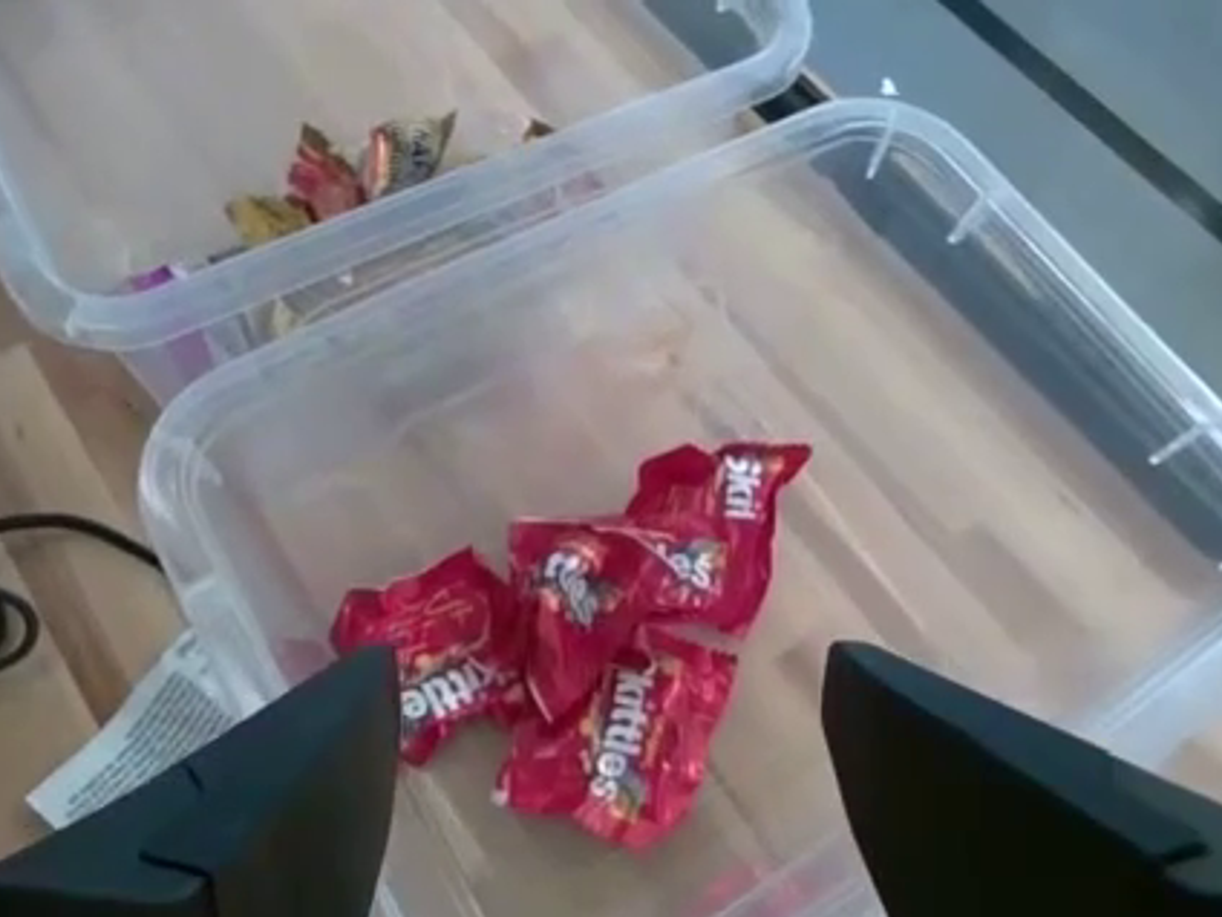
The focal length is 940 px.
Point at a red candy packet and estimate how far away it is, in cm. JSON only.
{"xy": [445, 615], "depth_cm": 33.9}
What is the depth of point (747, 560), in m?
0.35
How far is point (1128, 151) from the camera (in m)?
1.66
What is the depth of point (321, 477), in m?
0.38
